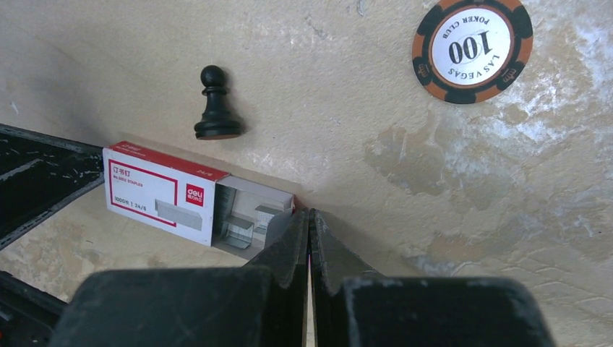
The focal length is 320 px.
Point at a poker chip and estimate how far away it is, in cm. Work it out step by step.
Location: (473, 36)
Endpoints: (413, 52), (530, 52)
Size in pixels = 530 - 413 = 117 px
Actual size: about 3.9 cm
Distance from the camera = focal length * actual size / size in pixels = 320 * 3.9 / 117 = 10.7 cm
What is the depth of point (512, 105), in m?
0.116
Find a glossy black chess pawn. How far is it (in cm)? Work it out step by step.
Location: (217, 126)
Endpoints: (214, 65), (218, 138)
Size in pixels = sqrt((218 - 214)^2 + (138 - 65)^2) = 73 px
Actual size: about 3.3 cm
Distance from the camera = focal length * actual size / size in pixels = 320 * 3.3 / 73 = 14.5 cm
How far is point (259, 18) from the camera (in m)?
0.134
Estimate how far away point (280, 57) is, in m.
0.136
